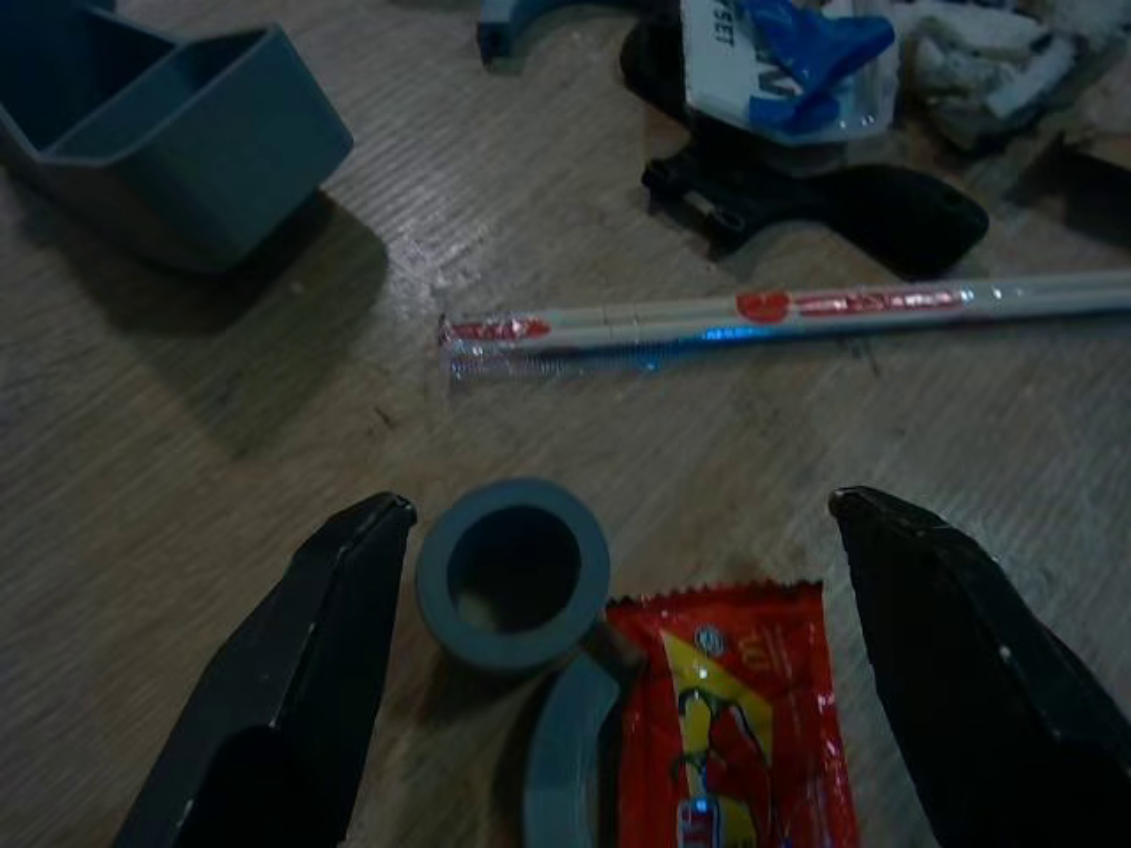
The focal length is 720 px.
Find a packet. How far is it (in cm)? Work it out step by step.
Location: (732, 755)
Opposite edges: (623, 726), (835, 714)
Apparent size = √((835 - 623)² + (726 - 714)²) = 212 px
Actual size ≈ 3.4 cm
Distance from the camera = focal length · actual size / apparent size = 720 · 3.4 / 212 = 11.5 cm
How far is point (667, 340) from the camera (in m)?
0.161
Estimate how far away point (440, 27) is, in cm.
22.2
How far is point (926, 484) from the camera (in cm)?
14.4
